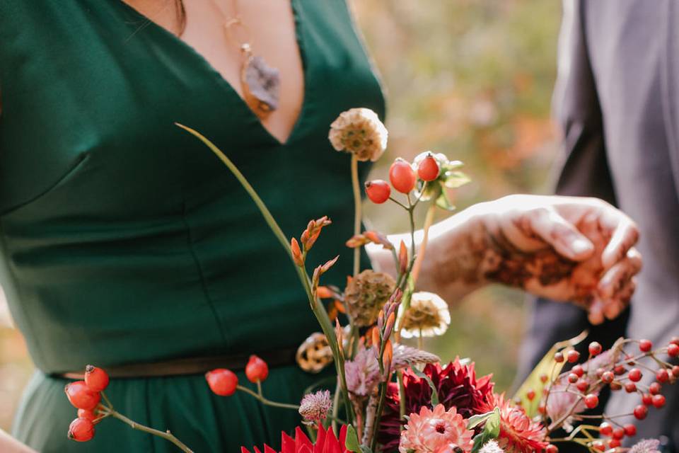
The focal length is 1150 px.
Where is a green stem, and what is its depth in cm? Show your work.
Location: (298, 269)
Opposite edges: (177, 122), (353, 417)
Apparent size = √((353 − 177)² + (417 − 122)²) = 344 px
Real size ≈ 18.5 cm
Distance from the camera = focal length × real size / apparent size = 1150 × 18.5 / 344 = 61.8 cm
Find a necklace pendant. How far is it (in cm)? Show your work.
Location: (259, 85)
Opposite edges: (248, 46), (268, 115)
Apparent size = √((268 − 248)² + (115 − 46)²) = 72 px
Real size ≈ 4.9 cm
Distance from the camera = focal length × real size / apparent size = 1150 × 4.9 / 72 = 78.3 cm
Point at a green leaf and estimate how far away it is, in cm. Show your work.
Location: (545, 370)
Opposite edges: (521, 406), (584, 330)
Apparent size = √((584 − 521)² + (406 − 330)²) = 99 px
Real size ≈ 6.4 cm
Distance from the camera = focal length × real size / apparent size = 1150 × 6.4 / 99 = 74.3 cm
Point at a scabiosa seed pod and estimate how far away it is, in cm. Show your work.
Location: (359, 134)
Opposite edges: (332, 122), (386, 146)
Apparent size = √((386 − 332)² + (146 − 122)²) = 59 px
Real size ≈ 3.4 cm
Distance from the camera = focal length × real size / apparent size = 1150 × 3.4 / 59 = 66.3 cm
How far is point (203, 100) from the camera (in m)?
0.749
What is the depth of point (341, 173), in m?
0.835
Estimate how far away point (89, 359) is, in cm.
76.5
